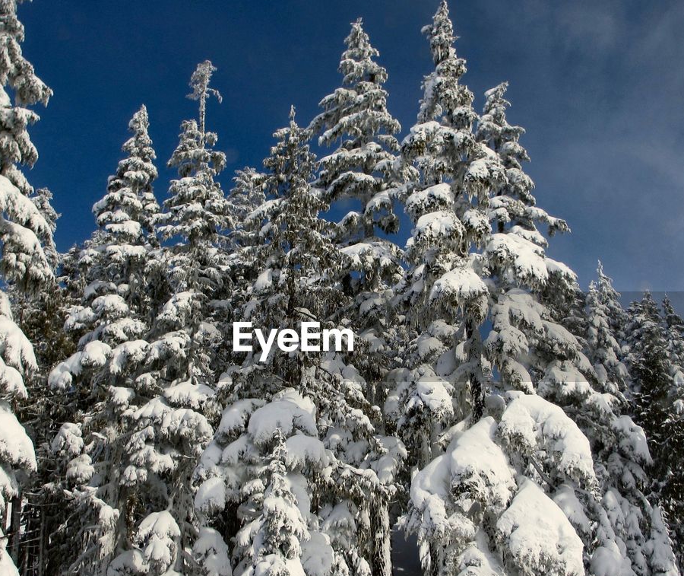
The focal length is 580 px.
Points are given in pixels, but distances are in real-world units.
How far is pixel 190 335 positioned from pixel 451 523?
13685 mm

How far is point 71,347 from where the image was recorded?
27781 millimetres

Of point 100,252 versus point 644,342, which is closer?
point 100,252

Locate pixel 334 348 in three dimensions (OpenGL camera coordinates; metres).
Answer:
(-0.25, -1.91, -18.28)

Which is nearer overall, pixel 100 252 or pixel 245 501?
pixel 245 501

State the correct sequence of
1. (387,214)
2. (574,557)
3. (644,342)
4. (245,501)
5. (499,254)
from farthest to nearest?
(644,342)
(387,214)
(245,501)
(499,254)
(574,557)

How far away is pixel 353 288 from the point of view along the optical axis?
22.0 metres

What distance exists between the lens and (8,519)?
3613cm

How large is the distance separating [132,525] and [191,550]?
321cm

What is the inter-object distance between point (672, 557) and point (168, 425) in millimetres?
27057

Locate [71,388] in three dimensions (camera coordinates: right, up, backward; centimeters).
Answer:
(-1046, -389, -2240)

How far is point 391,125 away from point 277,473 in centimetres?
1630

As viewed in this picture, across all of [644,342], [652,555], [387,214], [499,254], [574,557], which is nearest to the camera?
[574,557]

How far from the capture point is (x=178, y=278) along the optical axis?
22258 mm

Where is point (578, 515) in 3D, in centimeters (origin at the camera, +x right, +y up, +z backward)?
(776, -744, -1844)

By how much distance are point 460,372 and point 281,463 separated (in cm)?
538

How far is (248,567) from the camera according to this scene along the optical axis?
455 inches

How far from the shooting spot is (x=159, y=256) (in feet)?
78.6

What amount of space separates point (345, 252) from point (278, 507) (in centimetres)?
1080

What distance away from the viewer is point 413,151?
1663 cm

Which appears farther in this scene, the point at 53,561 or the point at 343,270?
the point at 53,561

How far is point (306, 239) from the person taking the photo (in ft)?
54.0

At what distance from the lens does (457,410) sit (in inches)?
580
